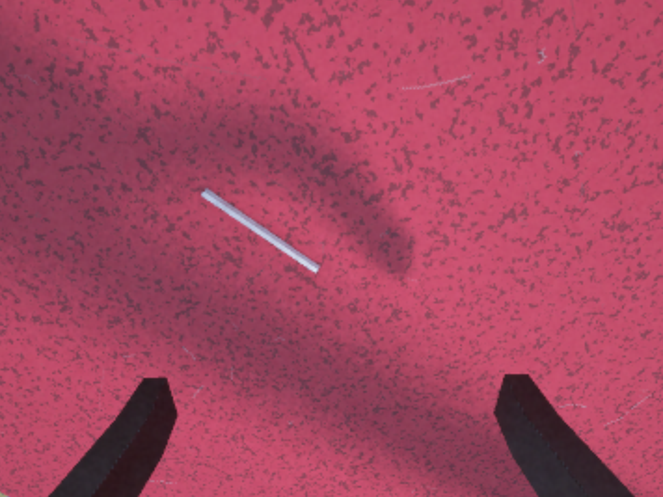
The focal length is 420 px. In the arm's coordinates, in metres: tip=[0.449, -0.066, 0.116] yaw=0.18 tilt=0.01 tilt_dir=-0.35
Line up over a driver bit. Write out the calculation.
Driver bit: at (259, 229)
Spot straight below the gripper: (331, 300)
Offset right in the image ≈ -0.025 m
Offset up in the image ≈ 0.034 m
Image right, in the arm's axes = (cos(yaw), sin(yaw)) = (cos(0.18), sin(0.18)) = (0.984, 0.179)
Image up, in the arm's axes = (-sin(yaw), cos(yaw)) = (-0.179, 0.984)
Move = offset right × image right + offset up × image up = -0.025 × (0.984, 0.179) + 0.034 × (-0.179, 0.984) = (-0.031, 0.029) m
Target = tip + move = (0.449, -0.066) + (-0.031, 0.029) = (0.418, -0.037) m
Distance to move = √((-0.031)² + 0.029²) = 0.042 m
Lined up before the move (within 0.02 m)? 0.042 ≥ 0.02, so no
